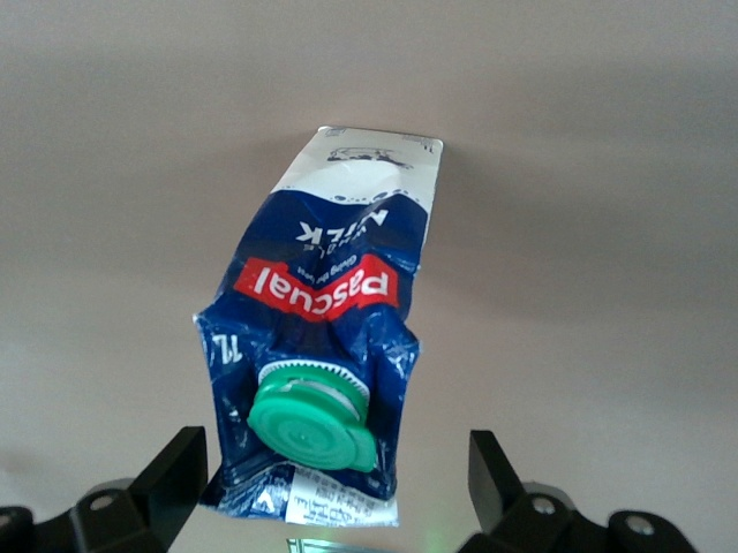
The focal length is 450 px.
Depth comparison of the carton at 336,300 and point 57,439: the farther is point 57,439.
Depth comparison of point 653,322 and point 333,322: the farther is point 653,322.
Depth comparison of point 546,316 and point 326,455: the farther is point 546,316.
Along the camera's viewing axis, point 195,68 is 25.6 centimetres out.
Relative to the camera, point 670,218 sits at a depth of 26.7 centimetres.
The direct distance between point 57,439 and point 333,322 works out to 52.4 centimetres.
